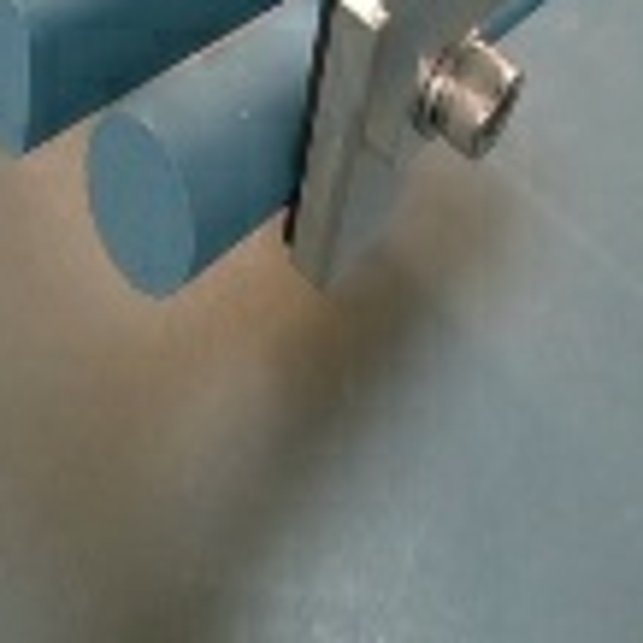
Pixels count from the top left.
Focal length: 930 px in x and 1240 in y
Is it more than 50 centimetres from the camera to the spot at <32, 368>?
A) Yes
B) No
B) No
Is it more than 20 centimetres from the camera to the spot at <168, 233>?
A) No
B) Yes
A) No
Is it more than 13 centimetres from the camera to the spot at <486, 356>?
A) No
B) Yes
B) Yes
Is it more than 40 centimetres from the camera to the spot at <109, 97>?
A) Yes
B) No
B) No
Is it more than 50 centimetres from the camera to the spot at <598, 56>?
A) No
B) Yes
A) No
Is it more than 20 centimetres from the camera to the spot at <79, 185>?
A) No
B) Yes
B) Yes
